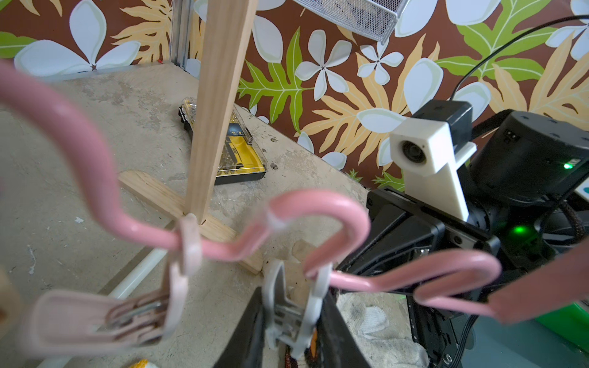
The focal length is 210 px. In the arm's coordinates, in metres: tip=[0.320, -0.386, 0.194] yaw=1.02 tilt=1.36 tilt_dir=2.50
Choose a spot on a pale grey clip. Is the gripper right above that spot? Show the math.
Pale grey clip: pixel (280, 315)
Spot straight below the gripper: (292, 297)
Error right in the picture ≈ -0.008 m
Error up in the picture ≈ -0.011 m
Picture right, in the arm's axes = (cos(yaw), sin(yaw)) = (cos(1.02), sin(1.02)) = (0.523, 0.852)
Picture up, in the arm's axes = (-sin(yaw), cos(yaw)) = (-0.852, 0.523)
Move = error right × picture right + error up × picture up = -0.008 × (0.523, 0.852) + (-0.011) × (-0.852, 0.523) = (0.005, -0.013) m
New position = tip + move = (0.320, -0.386) + (0.005, -0.013) = (0.325, -0.399) m
Length of the move = √(0.005² + (-0.013)²) = 0.014 m
Lined up (within 0.02 m)? 0.014 < 0.02, so yes
